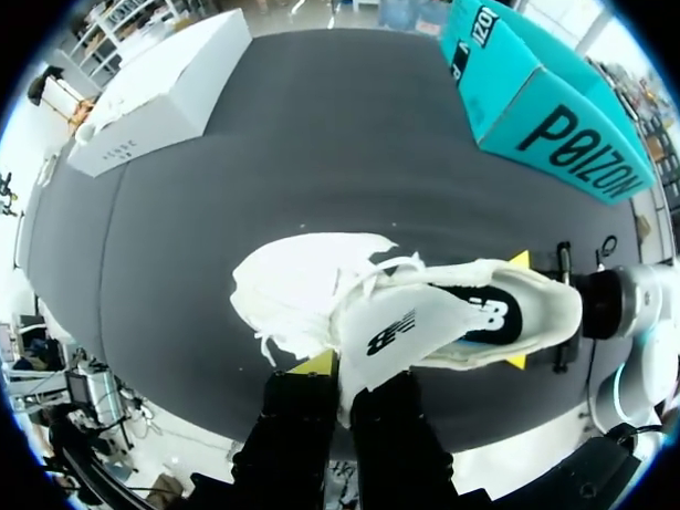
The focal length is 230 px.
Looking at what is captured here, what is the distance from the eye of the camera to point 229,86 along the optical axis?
28.0cm

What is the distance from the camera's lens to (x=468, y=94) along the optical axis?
0.778 feet

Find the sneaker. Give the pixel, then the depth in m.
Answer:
(305,290), 0.169 m

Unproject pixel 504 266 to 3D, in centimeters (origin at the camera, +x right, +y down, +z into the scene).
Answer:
(12.0, 0.7, 14.0)

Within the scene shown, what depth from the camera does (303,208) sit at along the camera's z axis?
239mm

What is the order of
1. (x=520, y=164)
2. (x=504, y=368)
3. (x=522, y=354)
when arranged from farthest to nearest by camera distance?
(x=520, y=164)
(x=504, y=368)
(x=522, y=354)

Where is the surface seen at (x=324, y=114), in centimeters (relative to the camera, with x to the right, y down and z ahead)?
(-2.0, -17.8, 25.8)

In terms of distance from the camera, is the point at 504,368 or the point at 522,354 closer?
the point at 522,354

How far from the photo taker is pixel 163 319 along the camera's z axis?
0.226 metres

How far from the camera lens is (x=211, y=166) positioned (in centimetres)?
25.4

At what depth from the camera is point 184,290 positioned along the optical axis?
23.1cm

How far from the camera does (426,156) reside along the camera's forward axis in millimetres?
244

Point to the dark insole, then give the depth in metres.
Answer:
[490, 313], 0.179 metres

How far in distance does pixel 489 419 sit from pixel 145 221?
1.757ft

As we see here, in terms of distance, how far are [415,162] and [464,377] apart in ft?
0.818

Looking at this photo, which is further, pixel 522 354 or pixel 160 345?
pixel 160 345

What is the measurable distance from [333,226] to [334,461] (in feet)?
0.898

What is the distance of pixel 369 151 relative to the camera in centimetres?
24.7

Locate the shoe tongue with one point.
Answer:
(398,332)

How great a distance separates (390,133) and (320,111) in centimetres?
9.5
